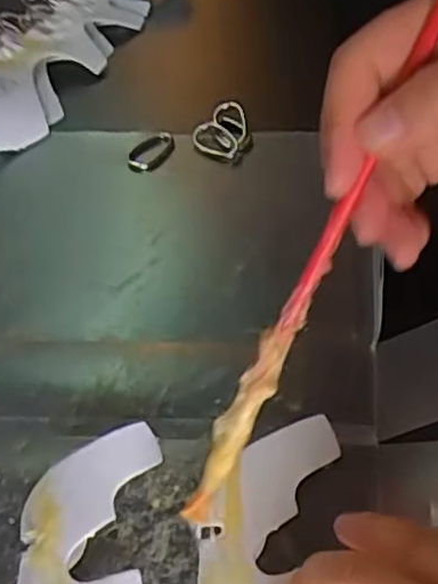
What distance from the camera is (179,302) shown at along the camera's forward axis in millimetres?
363

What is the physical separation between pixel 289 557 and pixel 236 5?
0.452 metres

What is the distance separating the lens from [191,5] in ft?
1.876

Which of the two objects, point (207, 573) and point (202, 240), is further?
point (202, 240)

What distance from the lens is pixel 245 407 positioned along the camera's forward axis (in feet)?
0.833

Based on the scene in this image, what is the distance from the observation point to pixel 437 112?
0.720 ft

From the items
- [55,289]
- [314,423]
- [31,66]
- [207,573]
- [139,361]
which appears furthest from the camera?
[31,66]

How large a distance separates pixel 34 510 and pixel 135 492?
0.042 metres

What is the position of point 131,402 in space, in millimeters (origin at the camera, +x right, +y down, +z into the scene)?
(-40, 52, 325)

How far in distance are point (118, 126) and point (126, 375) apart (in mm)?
200

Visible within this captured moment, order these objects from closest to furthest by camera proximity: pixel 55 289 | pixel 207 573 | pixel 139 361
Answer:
pixel 207 573 → pixel 139 361 → pixel 55 289

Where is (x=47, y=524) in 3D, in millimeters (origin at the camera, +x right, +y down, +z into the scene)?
(-70, 95, 283)

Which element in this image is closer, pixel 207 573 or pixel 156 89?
pixel 207 573

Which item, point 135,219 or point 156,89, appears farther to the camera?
point 156,89

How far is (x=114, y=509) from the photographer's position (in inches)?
11.29

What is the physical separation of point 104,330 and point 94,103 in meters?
0.192

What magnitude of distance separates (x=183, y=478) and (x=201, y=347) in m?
0.071

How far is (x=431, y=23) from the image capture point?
230mm

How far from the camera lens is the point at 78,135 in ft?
1.535

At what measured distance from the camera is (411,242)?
24.5cm

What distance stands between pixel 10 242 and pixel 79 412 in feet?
0.418

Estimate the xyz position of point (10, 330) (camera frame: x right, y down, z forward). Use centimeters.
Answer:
(-10.5, 2.1, 36.8)

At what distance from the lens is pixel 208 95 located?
1.813 feet
